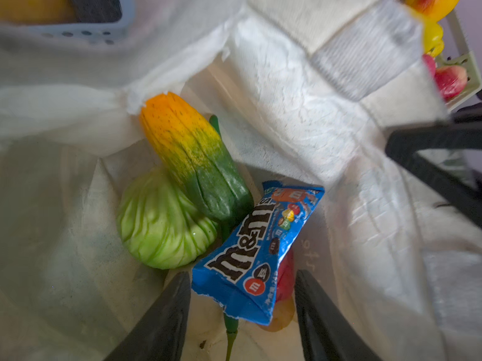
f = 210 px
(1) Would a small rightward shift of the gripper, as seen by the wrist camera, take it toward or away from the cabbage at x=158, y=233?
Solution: away from
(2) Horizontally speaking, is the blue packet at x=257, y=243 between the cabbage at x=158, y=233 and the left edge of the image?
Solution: no
